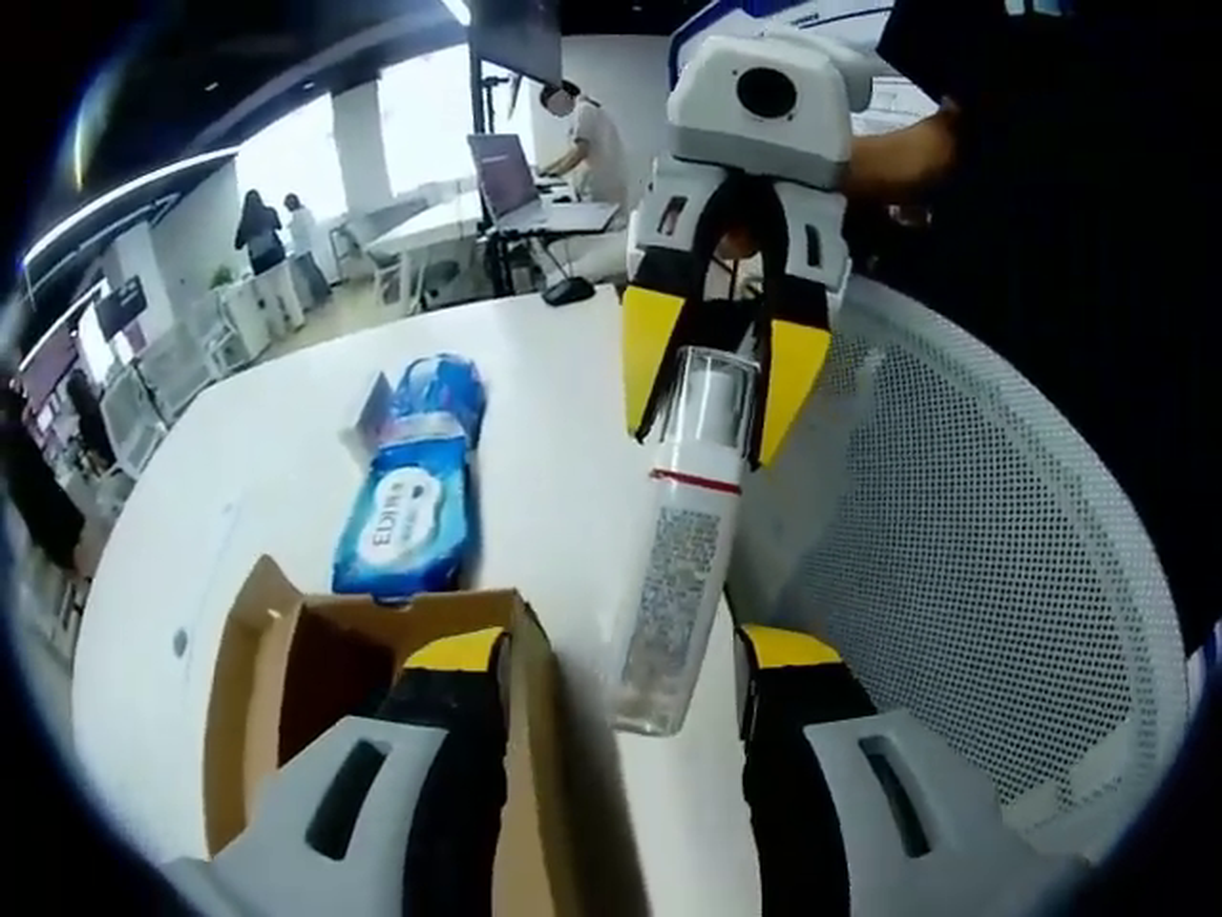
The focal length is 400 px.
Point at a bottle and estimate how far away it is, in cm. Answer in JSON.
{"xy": [697, 472], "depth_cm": 11.0}
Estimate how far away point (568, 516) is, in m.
0.34
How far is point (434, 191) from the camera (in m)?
3.51
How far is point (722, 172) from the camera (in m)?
0.14
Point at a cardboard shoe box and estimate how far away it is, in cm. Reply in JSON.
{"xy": [337, 648], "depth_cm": 19.4}
